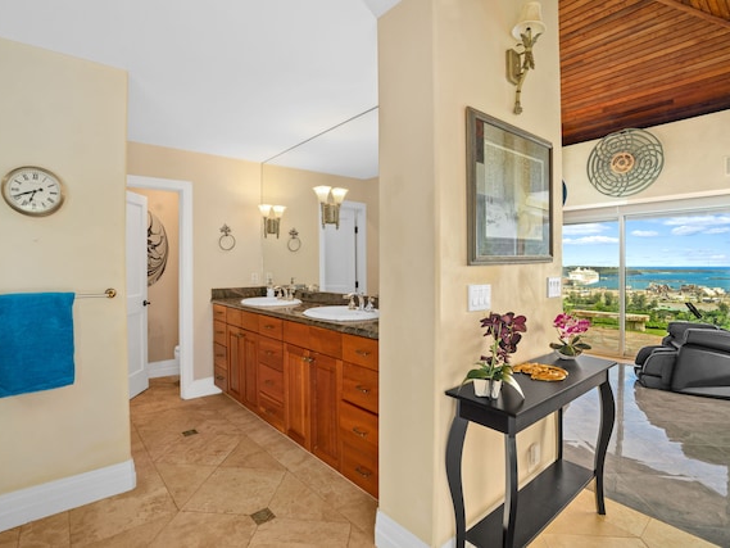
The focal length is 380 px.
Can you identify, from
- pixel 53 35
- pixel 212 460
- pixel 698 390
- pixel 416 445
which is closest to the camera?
pixel 416 445

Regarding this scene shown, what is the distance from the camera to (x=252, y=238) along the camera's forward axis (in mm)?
4154

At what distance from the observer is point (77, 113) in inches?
83.2

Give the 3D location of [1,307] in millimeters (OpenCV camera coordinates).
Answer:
(-1777, 163, 1870)

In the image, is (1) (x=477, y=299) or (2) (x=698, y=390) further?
(2) (x=698, y=390)

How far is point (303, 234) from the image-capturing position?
11.8ft

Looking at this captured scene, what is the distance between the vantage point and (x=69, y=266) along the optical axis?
2103 millimetres

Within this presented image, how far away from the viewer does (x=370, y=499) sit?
207cm

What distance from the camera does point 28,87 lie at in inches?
78.4

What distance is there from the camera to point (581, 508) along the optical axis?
76.6 inches

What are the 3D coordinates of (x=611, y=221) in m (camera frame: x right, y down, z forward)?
(3.43, -0.73, 5.16)

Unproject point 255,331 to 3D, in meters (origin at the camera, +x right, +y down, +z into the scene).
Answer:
(-0.88, 0.47, 3.06)

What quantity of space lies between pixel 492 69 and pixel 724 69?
3677 mm

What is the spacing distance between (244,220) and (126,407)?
2.29 meters

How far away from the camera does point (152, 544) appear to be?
1759mm

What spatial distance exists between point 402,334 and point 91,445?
193 centimetres

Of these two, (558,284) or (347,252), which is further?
(347,252)

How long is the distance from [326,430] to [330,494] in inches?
13.3

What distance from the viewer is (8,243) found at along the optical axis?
1.95m

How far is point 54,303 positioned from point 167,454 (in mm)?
1275

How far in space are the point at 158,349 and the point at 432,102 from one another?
14.4 feet

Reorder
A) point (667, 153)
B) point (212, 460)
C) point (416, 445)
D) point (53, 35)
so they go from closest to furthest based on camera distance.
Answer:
point (416, 445), point (53, 35), point (212, 460), point (667, 153)

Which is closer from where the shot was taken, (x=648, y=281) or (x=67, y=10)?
(x=67, y=10)
